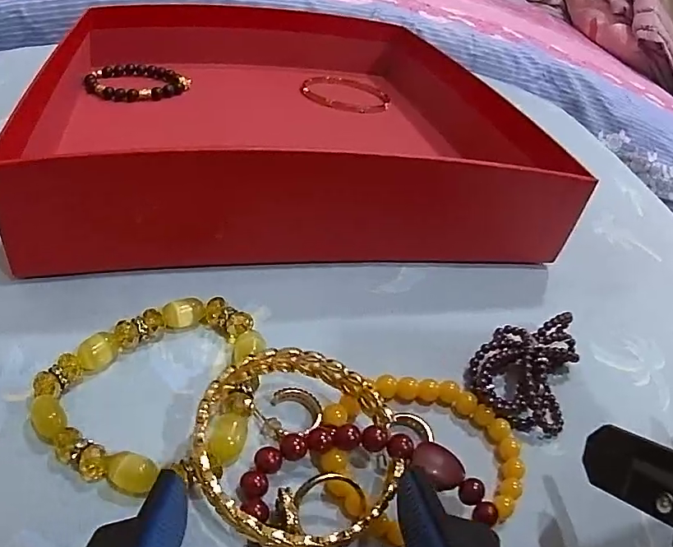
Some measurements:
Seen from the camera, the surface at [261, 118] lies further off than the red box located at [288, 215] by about 11.4 cm.
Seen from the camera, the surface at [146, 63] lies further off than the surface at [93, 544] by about 25.5 cm.
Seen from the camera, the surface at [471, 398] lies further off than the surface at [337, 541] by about 4.6 cm.
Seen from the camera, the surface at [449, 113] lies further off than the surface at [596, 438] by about 18.3 cm.
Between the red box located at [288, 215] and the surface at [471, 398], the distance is 8.7 cm.
